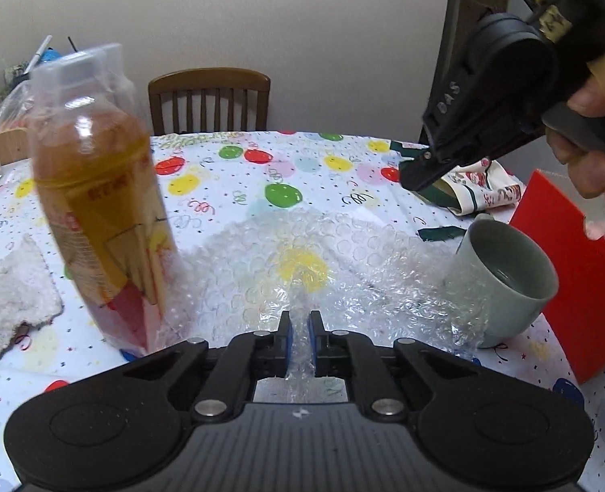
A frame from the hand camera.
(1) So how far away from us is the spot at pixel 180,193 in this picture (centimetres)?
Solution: 31.8
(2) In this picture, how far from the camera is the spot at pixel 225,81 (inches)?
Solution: 34.5
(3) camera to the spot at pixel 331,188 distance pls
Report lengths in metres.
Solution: 0.352
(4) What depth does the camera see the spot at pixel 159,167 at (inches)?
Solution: 14.2
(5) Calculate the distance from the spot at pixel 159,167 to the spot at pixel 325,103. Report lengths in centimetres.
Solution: 86.5
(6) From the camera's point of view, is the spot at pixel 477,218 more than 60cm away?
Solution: No
